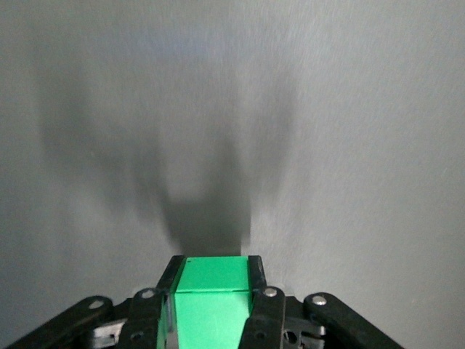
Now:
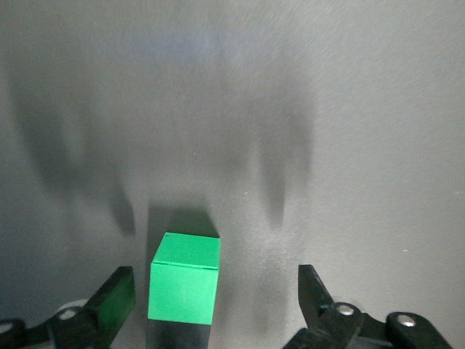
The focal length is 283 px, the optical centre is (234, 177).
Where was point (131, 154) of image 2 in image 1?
[116, 264]
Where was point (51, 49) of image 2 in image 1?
[52, 178]
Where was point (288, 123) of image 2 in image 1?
[258, 244]
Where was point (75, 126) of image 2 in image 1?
[68, 239]
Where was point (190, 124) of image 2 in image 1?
[171, 242]
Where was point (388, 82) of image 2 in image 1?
[347, 214]
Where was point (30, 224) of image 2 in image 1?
[18, 319]
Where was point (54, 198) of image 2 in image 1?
[43, 297]
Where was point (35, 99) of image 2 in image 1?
[34, 216]
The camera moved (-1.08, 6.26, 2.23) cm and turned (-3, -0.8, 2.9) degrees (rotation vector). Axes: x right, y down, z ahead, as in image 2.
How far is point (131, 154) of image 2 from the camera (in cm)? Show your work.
Same point in image 1: (116, 264)
Lens distortion: small
Without the rotation = (116, 264) rotated by (3, 0.8, -2.9) degrees = (126, 253)
Shift in y = 253 - 154 = 99 px
Pixels from centre = 253 - 177 = 76 px
Depth = (focal length * move down - pixels from centre * move ahead) / shift = (283 * 6.26 - 76 * 2.23) / 99 = (1771.58 - 169.48) / 99 = 1602.1 / 99 = 16.2 cm
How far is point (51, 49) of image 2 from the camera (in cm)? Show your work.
Same point in image 1: (52, 178)
Lens distortion: small
Without the rotation = (52, 178) rotated by (3, 0.8, -2.9) degrees = (57, 172)
Shift in y = 172 - 49 = 123 px
Pixels from centre = 172 - 177 = -5 px
Depth = (focal length * move down - pixels from centre * move ahead) / shift = (283 * 6.26 - (-5) * 2.23) / 123 = (1771.58 - (-11.15)) / 123 = 1782.73 / 123 = 14.5 cm
